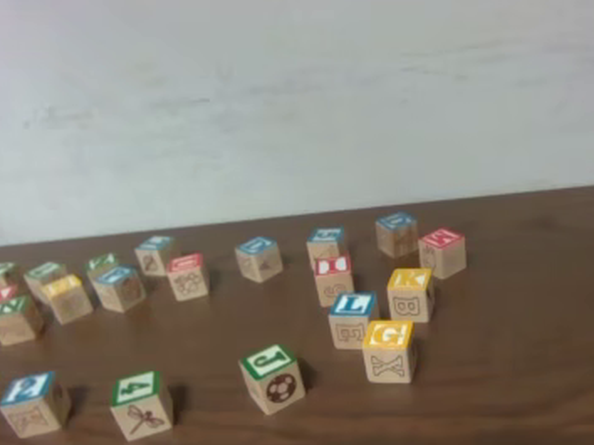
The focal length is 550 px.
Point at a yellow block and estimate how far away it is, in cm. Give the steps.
Pixel: (388, 336)
Edge pixels: (366, 335), (411, 335)
Size in the image = 411 - 366 = 45 px
True size ≈ 3.0 cm
Distance from the camera = focal length × true size / size in the image = 550 × 3.0 / 45 = 36.7 cm
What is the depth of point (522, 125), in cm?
55.8
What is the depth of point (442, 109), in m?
0.556
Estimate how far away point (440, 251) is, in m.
0.451
